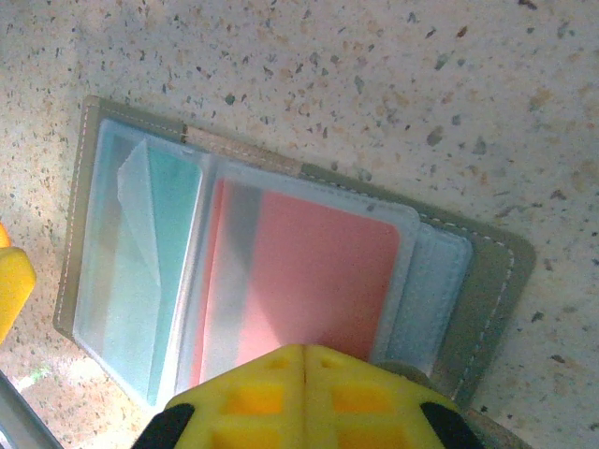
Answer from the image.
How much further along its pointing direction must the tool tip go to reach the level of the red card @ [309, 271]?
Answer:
About 1.3 centimetres
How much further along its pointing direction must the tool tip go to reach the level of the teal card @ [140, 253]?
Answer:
About 4.3 centimetres
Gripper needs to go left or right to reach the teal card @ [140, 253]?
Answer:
Left
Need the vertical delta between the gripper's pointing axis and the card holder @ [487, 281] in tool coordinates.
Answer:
2.7 centimetres up
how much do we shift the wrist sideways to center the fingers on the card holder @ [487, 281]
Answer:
3.9 centimetres to the right
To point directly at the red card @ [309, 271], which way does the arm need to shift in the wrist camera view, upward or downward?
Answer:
Up
